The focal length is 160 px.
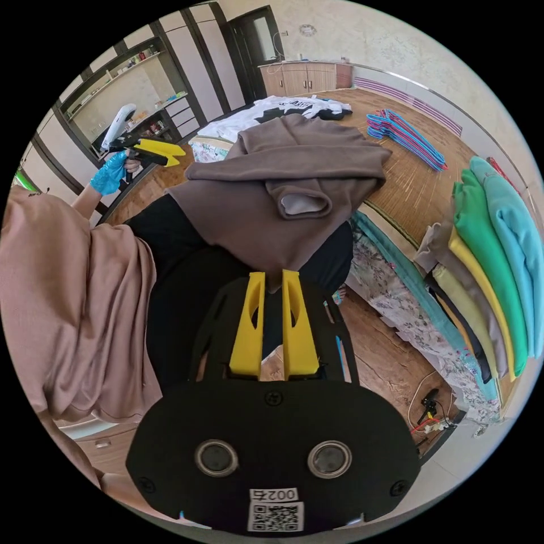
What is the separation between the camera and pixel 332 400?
4.2cm

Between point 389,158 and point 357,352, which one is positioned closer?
point 389,158

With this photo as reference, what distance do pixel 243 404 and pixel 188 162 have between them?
8.101 feet

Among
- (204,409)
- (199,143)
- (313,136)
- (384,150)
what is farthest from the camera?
(199,143)

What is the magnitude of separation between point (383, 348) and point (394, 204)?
0.71 meters

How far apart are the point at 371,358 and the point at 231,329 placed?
0.88 metres

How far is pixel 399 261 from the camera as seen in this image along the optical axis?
0.931ft

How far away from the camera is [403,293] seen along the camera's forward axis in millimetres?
330

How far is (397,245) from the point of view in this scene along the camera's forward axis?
271 mm

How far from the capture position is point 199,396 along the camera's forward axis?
0.04m

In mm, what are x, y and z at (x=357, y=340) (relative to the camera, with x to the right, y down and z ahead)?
(423, 335, 699)

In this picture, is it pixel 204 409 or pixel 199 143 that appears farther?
pixel 199 143

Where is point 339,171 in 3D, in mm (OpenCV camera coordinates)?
(151, -239, 305)

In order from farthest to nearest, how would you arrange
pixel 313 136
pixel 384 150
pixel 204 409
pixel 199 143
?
pixel 199 143 > pixel 313 136 > pixel 384 150 > pixel 204 409

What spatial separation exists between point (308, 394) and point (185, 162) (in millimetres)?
2560

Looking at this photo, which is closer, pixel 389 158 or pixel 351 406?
pixel 351 406

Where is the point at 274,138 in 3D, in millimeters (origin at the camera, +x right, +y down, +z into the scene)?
(2, -439, 402)

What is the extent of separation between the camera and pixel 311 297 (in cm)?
9.3

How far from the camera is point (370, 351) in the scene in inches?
26.21

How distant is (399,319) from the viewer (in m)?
0.43

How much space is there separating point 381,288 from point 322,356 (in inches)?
17.95

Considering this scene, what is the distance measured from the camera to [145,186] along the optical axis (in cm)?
170.7

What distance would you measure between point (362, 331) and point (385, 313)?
0.28 meters
